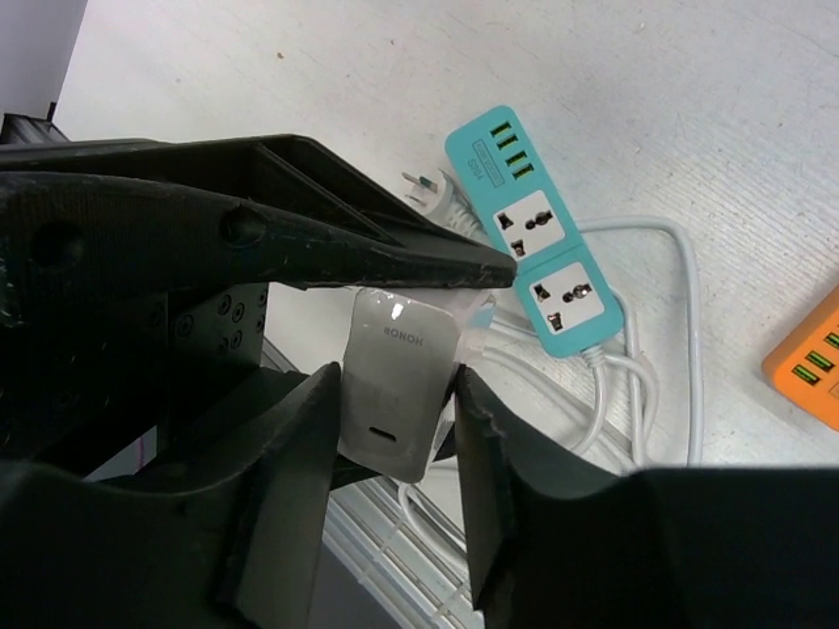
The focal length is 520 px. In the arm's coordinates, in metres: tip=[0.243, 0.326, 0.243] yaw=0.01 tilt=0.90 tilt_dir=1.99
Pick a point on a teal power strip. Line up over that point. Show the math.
Teal power strip: pixel (566, 298)
Going straight down, the gripper lands at: (398, 379)
Offset right in the picture ~ 0.014 m
Offset up in the picture ~ 0.018 m
Picture right, in the arm's axes = (cos(yaw), sin(yaw)) = (cos(0.01), sin(0.01)) = (1.000, 0.010)
Picture up, in the arm's axes = (-sin(yaw), cos(yaw)) = (-0.010, 1.000)
Move = offset right * picture right + offset up * picture up = 0.014 * (1.000, 0.010) + 0.018 * (-0.010, 1.000) = (0.014, 0.018) m
Goal = tip + move = (0.243, 0.326) + (0.014, 0.018) = (0.257, 0.344) m
Distance to move = sqrt(0.014**2 + 0.018**2) = 0.023 m
Lined up already (within 0.02 m)? 0.023 >= 0.02, so no
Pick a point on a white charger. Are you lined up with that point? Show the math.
White charger: pixel (412, 337)
Going straight down, the gripper lands at: (398, 379)
Offset right in the picture ~ 0.013 m
Offset up in the picture ~ 0.014 m
Picture right, in the arm's axes = (cos(yaw), sin(yaw)) = (cos(0.01), sin(0.01)) = (1.000, 0.010)
Picture up, in the arm's axes = (-sin(yaw), cos(yaw)) = (-0.010, 1.000)
Move = offset right * picture right + offset up * picture up = 0.013 * (1.000, 0.010) + 0.014 * (-0.010, 1.000) = (0.013, 0.014) m
Goal = tip + move = (0.243, 0.326) + (0.013, 0.014) = (0.256, 0.340) m
Distance to move = sqrt(0.013**2 + 0.014**2) = 0.019 m
Lined up (within 0.02 m)? 0.019 < 0.02, so yes
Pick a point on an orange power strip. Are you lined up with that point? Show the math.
Orange power strip: pixel (802, 367)
Going straight down, the gripper lands at: (398, 379)
Offset right in the picture ~ 0.135 m
Offset up in the picture ~ -0.016 m (as if seen from straight overhead; perspective puts the point's pixel above the landing spot)
Picture right, in the arm's axes = (cos(yaw), sin(yaw)) = (cos(0.01), sin(0.01)) = (1.000, 0.010)
Picture up, in the arm's axes = (-sin(yaw), cos(yaw)) = (-0.010, 1.000)
Move = offset right * picture right + offset up * picture up = 0.135 * (1.000, 0.010) + (-0.016) * (-0.010, 1.000) = (0.135, -0.015) m
Goal = tip + move = (0.243, 0.326) + (0.135, -0.015) = (0.378, 0.311) m
Distance to move = sqrt(0.135**2 + (-0.015)**2) = 0.136 m
Lined up (within 0.02 m)? 0.136 >= 0.02, so no
